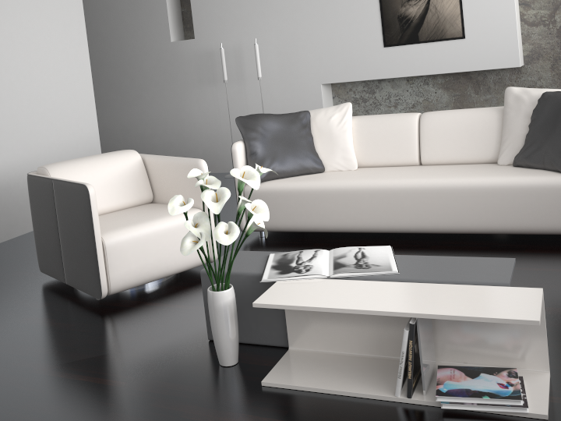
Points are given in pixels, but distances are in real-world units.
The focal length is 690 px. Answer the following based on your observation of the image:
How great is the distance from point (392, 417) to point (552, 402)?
516 millimetres

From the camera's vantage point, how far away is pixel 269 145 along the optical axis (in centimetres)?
463

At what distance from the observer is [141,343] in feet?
10.4

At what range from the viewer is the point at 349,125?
482 cm

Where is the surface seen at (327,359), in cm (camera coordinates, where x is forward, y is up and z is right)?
(279, -57, 18)

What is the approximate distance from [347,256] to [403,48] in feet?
12.7

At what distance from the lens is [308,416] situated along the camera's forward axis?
7.98 ft

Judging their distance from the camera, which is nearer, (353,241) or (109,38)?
(353,241)

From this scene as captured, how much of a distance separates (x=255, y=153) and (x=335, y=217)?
0.69 metres

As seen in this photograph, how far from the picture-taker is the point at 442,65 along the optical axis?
6.25m

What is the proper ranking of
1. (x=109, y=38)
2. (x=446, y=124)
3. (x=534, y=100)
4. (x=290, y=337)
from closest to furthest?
(x=290, y=337) < (x=534, y=100) < (x=446, y=124) < (x=109, y=38)

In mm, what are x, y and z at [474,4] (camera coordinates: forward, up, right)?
(5992, 1819, 1727)

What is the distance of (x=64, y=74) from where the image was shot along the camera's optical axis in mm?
5865

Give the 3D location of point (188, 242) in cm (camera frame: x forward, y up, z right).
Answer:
(253, -11, -33)

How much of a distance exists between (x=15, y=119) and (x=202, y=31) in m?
2.52

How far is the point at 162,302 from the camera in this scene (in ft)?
12.0

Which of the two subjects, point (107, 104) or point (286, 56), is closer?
point (286, 56)

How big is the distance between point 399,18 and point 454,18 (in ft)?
1.64

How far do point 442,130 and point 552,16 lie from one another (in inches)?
89.6

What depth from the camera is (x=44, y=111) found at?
5660 millimetres

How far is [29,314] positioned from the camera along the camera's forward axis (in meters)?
3.66

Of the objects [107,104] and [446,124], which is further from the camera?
[107,104]

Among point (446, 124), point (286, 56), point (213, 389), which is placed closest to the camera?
point (213, 389)
